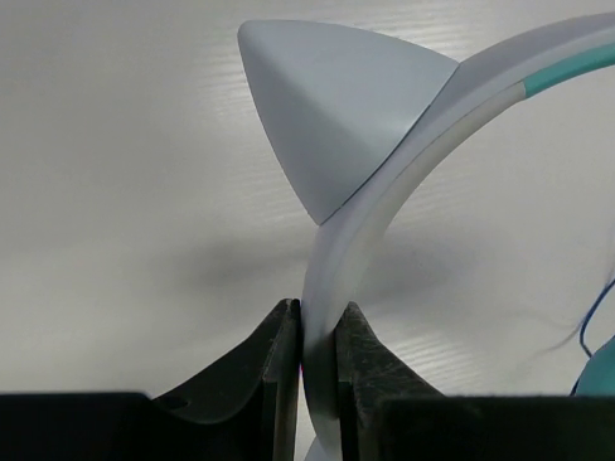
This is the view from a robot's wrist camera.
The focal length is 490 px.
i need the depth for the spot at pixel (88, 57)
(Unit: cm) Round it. It's about 26 cm away.
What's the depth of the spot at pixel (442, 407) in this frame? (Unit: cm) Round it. Its depth is about 3 cm.
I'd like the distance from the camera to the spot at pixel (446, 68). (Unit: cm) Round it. About 11 cm.
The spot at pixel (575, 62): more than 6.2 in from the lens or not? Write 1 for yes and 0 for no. 0
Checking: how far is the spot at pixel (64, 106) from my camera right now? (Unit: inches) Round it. It's 10 in away.
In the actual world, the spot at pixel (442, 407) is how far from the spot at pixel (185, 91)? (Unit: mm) I'd say 264 mm.
